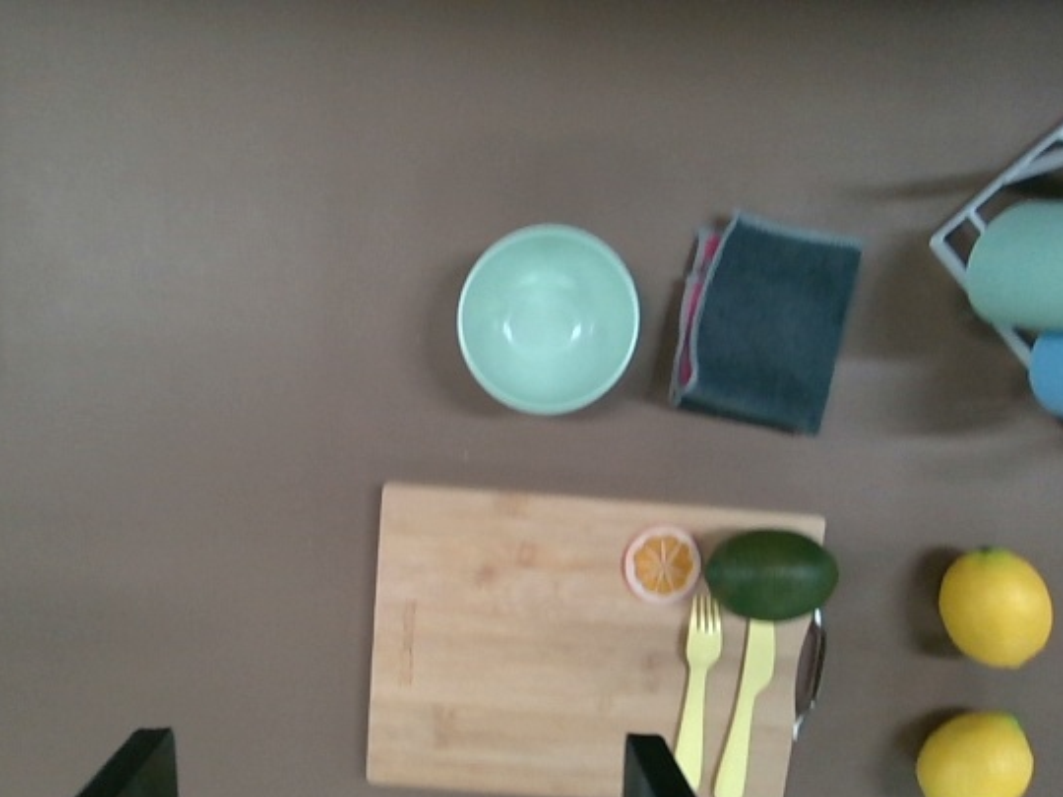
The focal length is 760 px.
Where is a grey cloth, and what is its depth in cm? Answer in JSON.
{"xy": [770, 323], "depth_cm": 53.4}
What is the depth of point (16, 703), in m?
0.605
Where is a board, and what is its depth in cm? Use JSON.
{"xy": [514, 650], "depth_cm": 57.8}
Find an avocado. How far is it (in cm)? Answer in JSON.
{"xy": [770, 571], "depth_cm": 50.6}
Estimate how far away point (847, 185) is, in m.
0.537
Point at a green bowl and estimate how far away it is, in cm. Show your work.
Location: (546, 319)
Endpoints: (548, 225), (548, 414)
Size in pixels = 414 - 225 = 189 px
Physical size ≈ 12.3 cm
Distance from the camera = focal length * physical size / size in pixels = 760 * 12.3 / 189 = 49.5 cm
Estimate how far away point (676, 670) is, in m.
0.577
